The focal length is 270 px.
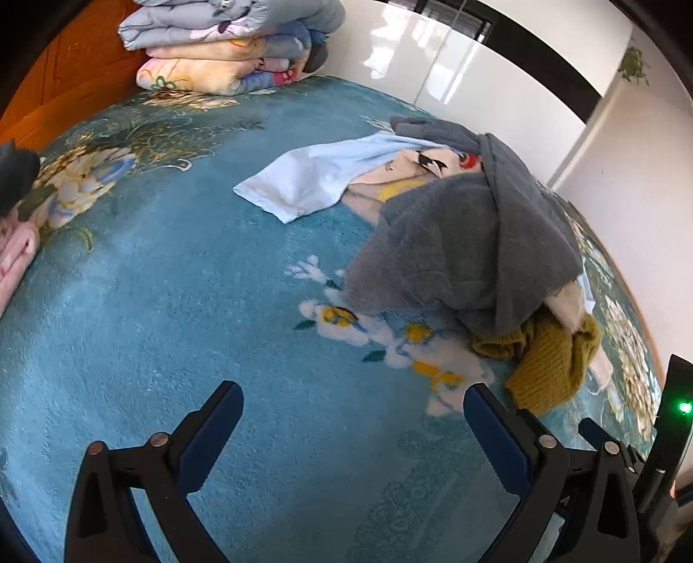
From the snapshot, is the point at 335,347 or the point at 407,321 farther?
the point at 407,321

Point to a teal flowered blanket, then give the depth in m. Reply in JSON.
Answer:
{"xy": [173, 303], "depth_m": 0.166}

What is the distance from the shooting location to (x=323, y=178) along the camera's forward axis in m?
0.274

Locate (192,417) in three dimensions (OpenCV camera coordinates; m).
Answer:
(-0.051, 0.037, 0.071)

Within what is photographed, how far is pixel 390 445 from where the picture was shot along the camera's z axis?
0.157 meters

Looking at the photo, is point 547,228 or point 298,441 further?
point 547,228

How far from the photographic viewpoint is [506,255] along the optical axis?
0.597 ft

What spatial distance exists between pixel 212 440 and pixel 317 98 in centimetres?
75.2

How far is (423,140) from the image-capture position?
0.274m

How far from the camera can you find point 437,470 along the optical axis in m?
0.153

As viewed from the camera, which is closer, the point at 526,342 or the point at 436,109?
the point at 526,342

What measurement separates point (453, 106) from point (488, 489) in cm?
147.9

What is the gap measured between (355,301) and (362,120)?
509 mm

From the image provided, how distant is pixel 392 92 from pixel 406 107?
41.6 cm

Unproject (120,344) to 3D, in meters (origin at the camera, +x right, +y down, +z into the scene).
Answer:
(-0.159, 0.028, 0.134)

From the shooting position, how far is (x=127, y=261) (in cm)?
16.9

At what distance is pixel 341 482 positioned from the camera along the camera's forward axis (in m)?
0.136

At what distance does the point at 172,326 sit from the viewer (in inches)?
6.17

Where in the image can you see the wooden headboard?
[65, 87]
